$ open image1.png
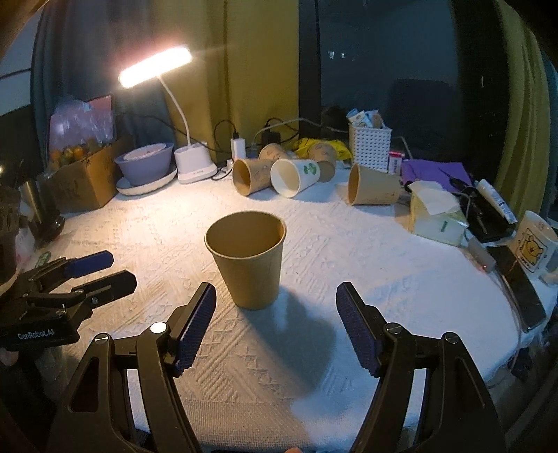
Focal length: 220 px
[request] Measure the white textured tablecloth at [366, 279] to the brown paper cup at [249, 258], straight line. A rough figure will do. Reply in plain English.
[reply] Around 143 mm.
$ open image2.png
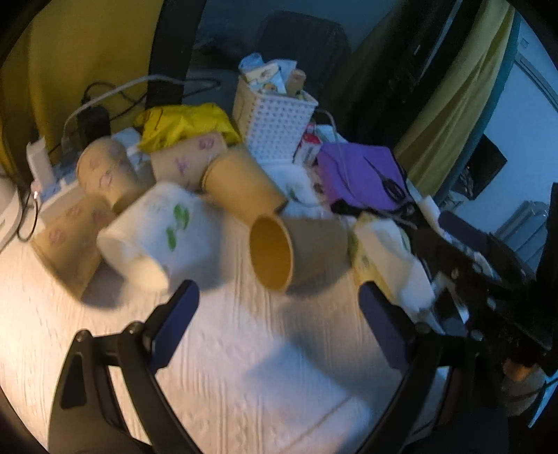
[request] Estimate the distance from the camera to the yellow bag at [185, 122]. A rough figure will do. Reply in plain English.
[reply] It's about 230 mm away.
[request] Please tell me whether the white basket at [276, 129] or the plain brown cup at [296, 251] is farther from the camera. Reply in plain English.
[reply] I'd go with the white basket.
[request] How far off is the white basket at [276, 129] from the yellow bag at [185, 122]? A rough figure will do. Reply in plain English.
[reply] Best guess: 126 mm.
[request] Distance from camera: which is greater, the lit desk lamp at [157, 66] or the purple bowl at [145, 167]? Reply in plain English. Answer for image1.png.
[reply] The purple bowl, it's more distant.
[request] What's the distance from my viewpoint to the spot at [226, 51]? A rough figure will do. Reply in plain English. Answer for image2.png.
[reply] About 276 mm.
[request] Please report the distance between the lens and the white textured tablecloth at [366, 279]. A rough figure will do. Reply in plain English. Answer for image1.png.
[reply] 220 mm, roughly.
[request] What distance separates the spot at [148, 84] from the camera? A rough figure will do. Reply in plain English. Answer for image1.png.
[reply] About 399 mm.
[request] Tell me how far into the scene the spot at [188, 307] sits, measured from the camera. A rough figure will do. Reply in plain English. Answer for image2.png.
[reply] Estimated at 96 mm.
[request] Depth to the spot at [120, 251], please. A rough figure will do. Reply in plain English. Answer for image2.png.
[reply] I'd estimate 140 mm.
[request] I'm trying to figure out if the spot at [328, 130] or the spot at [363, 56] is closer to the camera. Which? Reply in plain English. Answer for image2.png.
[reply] The nearer one is the spot at [328, 130].
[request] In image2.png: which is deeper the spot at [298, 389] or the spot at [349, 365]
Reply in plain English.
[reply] The spot at [349, 365], by depth.
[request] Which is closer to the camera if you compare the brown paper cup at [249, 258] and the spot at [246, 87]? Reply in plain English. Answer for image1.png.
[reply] The closer one is the brown paper cup at [249, 258].
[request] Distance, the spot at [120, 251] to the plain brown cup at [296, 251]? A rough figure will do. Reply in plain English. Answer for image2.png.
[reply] Best guess: 146 mm.
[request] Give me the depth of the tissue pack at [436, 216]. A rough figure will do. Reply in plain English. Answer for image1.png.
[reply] It's about 250 mm away.
